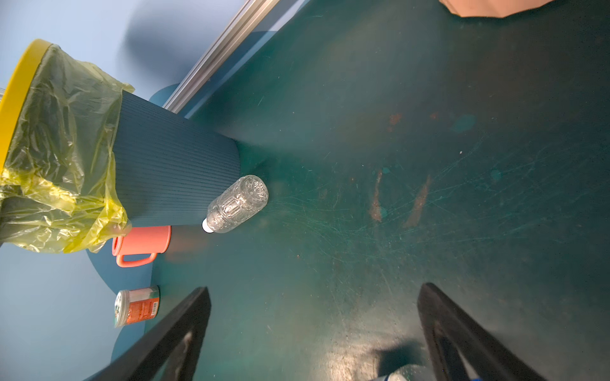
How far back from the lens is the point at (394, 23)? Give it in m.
0.282
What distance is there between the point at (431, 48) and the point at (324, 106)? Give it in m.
0.151
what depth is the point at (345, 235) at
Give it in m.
0.271
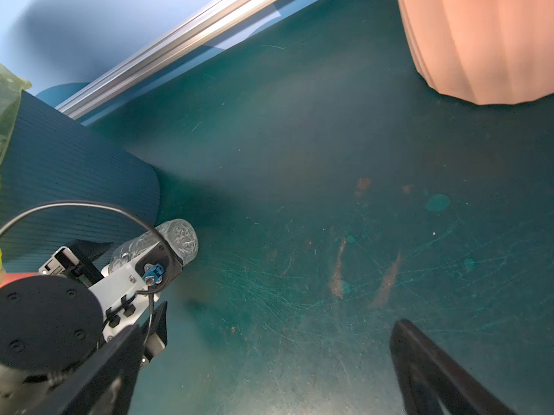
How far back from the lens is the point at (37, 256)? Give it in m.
0.290
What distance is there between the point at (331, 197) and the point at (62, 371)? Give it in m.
0.258
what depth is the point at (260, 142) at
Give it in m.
0.362
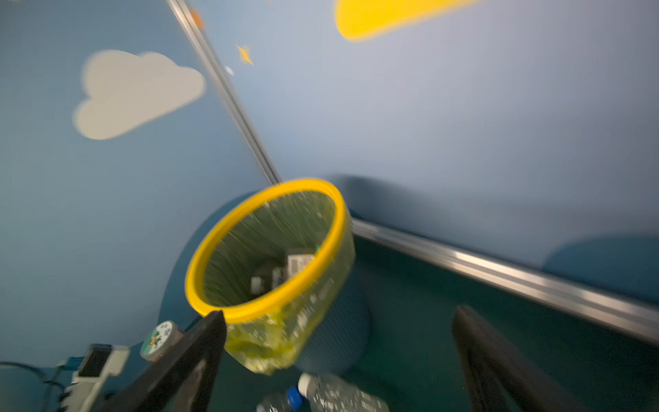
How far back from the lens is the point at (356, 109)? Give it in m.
0.459
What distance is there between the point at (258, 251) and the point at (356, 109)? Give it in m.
0.339
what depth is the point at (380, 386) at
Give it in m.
0.427
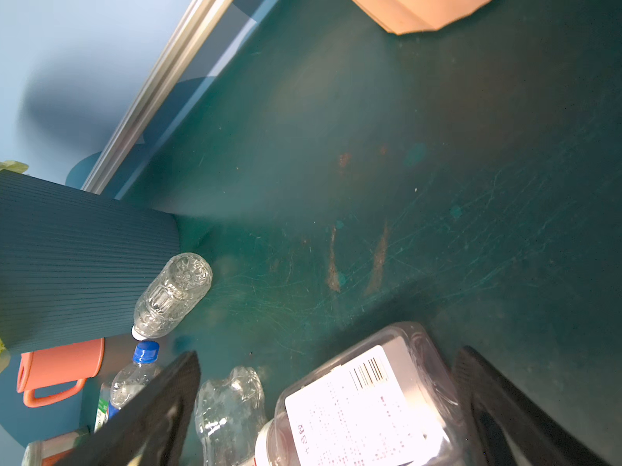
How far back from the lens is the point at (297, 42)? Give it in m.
0.322
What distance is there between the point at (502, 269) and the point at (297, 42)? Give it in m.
0.328
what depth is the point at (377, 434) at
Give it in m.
0.158
